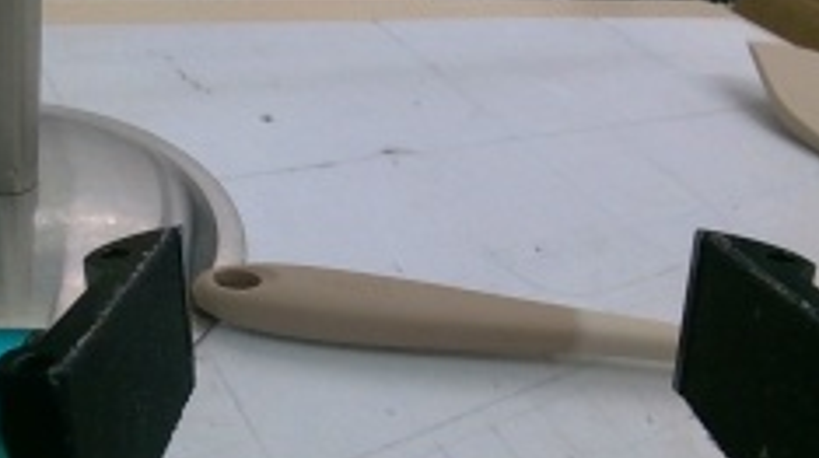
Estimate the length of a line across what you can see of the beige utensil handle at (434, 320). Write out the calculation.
Actual size ~ 1.8 cm
Endpoints: (431, 348), (438, 289)
Size in the image = sqrt((438 - 431)**2 + (348 - 289)**2) = 59 px
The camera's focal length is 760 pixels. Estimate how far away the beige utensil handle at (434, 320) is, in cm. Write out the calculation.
Distance = focal length * actual size / size in the image = 760 * 1.8 / 59 = 23.2 cm
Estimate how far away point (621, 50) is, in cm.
51.9
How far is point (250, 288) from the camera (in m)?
0.223
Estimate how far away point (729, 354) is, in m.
0.093
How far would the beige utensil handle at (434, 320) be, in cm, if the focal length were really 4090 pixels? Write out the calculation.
Distance = focal length * actual size / size in the image = 4090 * 1.8 / 59 = 124.8 cm
